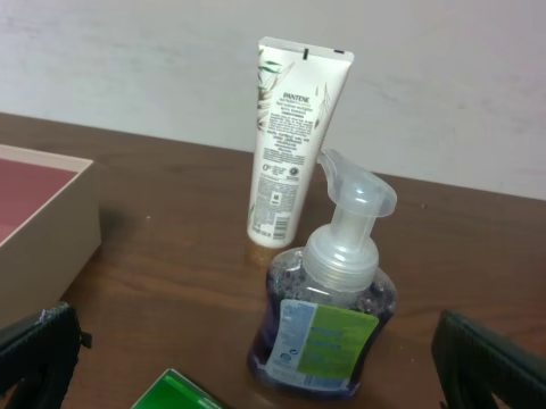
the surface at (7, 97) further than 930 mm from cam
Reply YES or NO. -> NO
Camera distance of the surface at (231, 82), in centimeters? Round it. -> approx. 56 cm
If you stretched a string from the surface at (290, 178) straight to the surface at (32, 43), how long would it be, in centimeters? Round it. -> approx. 49 cm
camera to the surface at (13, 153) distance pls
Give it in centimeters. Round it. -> approx. 32 cm
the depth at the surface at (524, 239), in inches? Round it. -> approx. 20 in
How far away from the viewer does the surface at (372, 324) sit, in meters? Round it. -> approx. 0.21 m
